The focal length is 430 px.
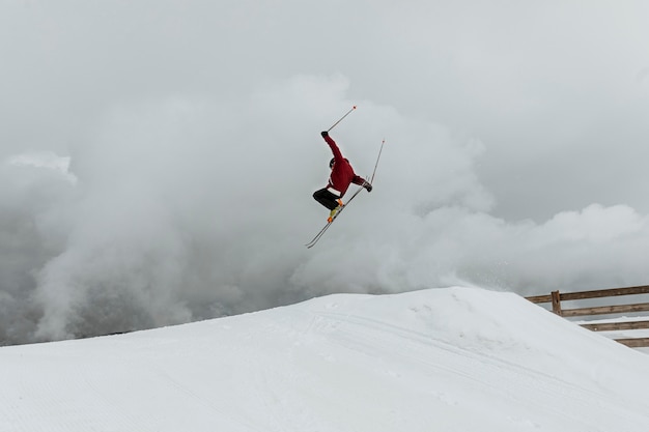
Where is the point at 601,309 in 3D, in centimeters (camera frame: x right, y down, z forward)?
(713, 240, 1104)

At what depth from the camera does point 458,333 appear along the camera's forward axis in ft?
24.3

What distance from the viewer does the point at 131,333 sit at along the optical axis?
10.5m

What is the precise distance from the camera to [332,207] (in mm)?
10516

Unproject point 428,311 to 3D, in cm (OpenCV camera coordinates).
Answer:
(201, 184, 829)

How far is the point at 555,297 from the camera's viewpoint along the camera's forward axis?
12.1 m

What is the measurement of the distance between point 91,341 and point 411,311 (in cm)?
662

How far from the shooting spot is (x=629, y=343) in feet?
34.8

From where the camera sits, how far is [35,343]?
27.4 ft

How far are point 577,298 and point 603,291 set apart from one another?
682mm

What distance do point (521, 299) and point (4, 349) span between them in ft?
33.3

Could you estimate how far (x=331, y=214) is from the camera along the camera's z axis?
11188 millimetres

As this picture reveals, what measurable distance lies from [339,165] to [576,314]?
25.5ft

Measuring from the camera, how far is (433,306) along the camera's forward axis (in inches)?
330

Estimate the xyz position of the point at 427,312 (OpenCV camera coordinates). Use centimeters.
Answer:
(199, 186, 827)

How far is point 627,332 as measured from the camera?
1859 cm
